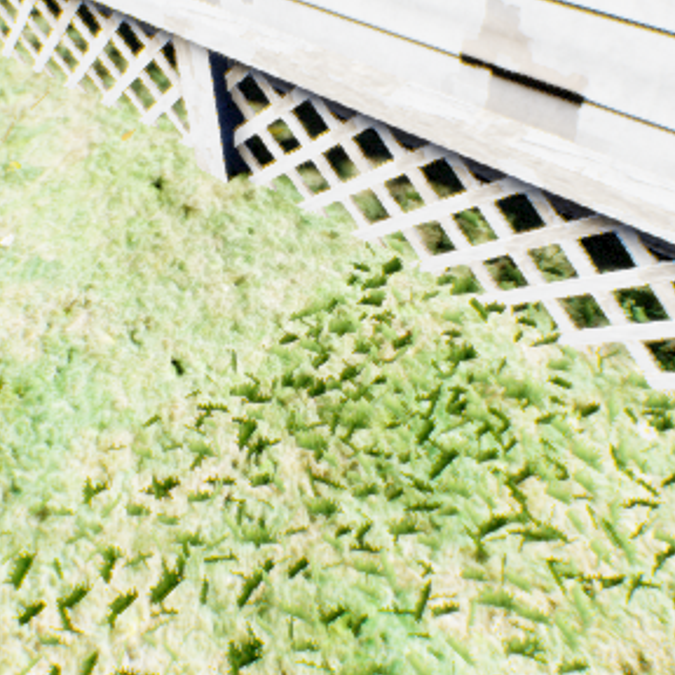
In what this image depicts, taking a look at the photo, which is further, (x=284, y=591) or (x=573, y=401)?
(x=573, y=401)

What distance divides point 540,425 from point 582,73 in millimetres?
1208

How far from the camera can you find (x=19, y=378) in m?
2.77

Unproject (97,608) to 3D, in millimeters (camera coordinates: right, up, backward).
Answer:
(-734, -805, -2289)

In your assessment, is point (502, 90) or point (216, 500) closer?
point (502, 90)

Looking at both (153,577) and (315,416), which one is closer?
(153,577)

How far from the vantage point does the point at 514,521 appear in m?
2.47

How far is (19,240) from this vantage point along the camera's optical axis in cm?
323

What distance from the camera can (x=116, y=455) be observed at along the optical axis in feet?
8.48

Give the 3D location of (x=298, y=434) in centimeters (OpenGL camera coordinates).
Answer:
(-14, -32, -258)

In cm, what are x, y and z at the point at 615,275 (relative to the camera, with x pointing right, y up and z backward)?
(88, 22, -253)

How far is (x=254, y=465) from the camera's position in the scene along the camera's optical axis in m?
2.58

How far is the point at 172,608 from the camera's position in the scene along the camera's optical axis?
220 centimetres

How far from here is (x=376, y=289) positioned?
9.82ft

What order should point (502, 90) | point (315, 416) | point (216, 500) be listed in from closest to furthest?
point (502, 90)
point (216, 500)
point (315, 416)

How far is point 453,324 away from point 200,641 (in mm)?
1447

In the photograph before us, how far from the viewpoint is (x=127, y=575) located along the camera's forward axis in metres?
2.35

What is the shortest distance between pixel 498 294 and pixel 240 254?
1.07 meters

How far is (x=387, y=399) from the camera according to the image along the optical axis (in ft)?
8.81

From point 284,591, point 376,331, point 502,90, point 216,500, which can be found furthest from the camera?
point 376,331

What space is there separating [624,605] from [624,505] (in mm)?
293

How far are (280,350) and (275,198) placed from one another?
0.89 m

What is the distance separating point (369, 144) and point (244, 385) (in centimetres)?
151
